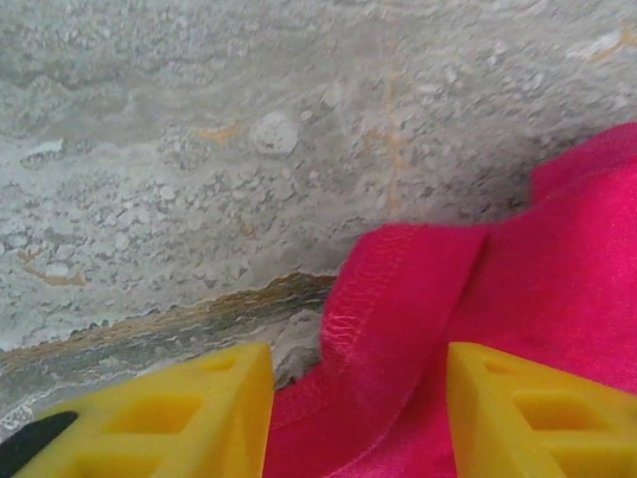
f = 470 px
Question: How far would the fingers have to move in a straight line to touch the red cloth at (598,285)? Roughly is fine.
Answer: 0.05 metres

